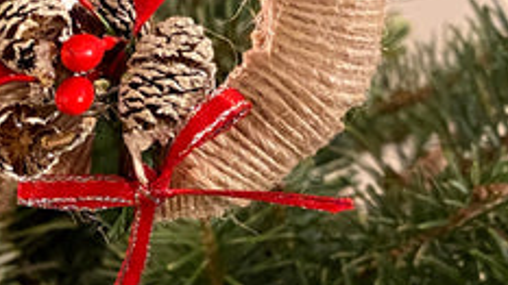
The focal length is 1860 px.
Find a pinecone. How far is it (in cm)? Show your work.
Pixel: (164, 81)
Opposite edges: (131, 153), (192, 20)
Apparent size = √((192 − 131)² + (153 − 20)²) = 146 px
True size ≈ 2.6 cm
Distance = focal length × true size ÷ apparent size = 1860 × 2.6 ÷ 146 = 33.1 cm
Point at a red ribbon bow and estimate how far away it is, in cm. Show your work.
Pixel: (162, 190)
Opposite edges: (27, 203), (349, 199)
Apparent size = √((349 − 27)² + (203 − 199)²) = 322 px
True size ≈ 5.8 cm
Distance = focal length × true size ÷ apparent size = 1860 × 5.8 ÷ 322 = 33.5 cm
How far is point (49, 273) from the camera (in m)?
0.491
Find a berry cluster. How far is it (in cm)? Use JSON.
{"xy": [57, 35], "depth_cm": 32.5}
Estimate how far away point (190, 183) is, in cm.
34.7
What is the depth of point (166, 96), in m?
0.324
